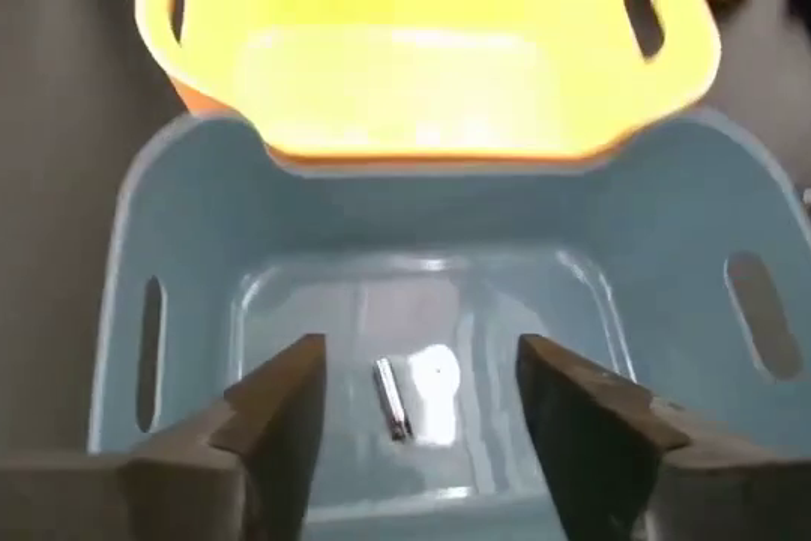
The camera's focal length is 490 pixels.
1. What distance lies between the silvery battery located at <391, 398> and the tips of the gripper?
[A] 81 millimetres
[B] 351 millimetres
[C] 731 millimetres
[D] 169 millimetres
D
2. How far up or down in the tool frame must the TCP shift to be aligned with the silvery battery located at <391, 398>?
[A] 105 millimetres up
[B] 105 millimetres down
B
